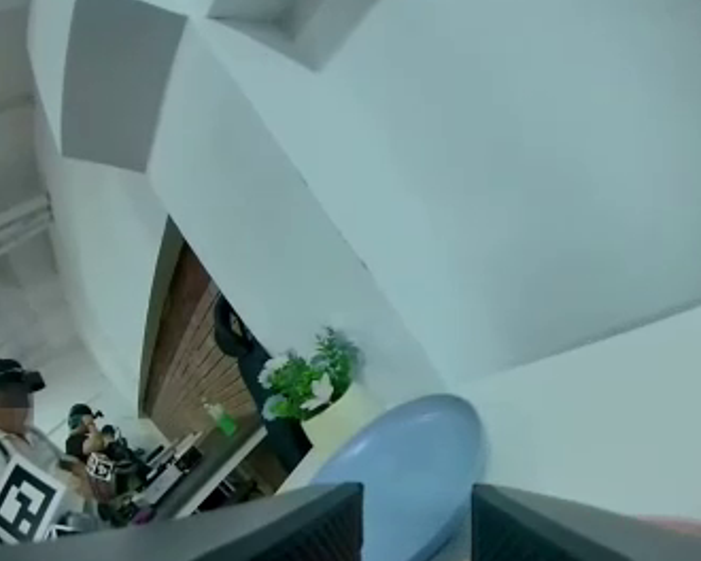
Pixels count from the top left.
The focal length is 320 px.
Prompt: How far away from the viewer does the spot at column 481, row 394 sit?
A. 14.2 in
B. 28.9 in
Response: A

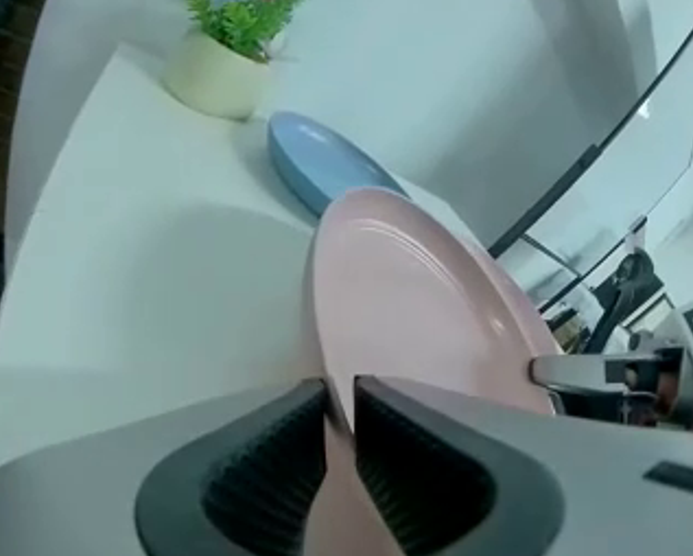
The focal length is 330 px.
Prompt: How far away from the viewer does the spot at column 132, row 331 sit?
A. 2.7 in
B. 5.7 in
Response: B

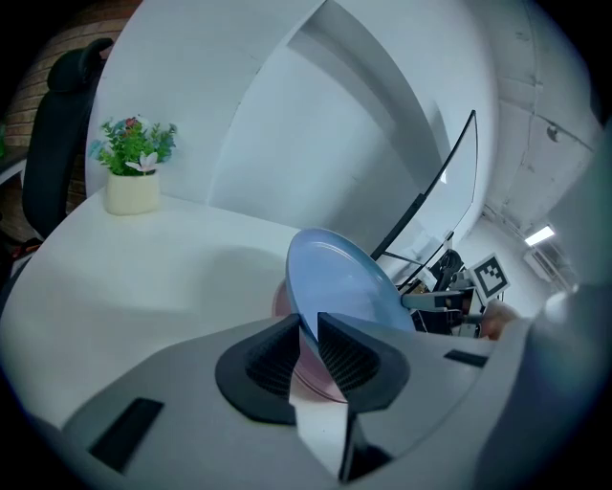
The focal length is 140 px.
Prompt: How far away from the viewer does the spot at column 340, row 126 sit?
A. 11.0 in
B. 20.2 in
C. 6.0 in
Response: B

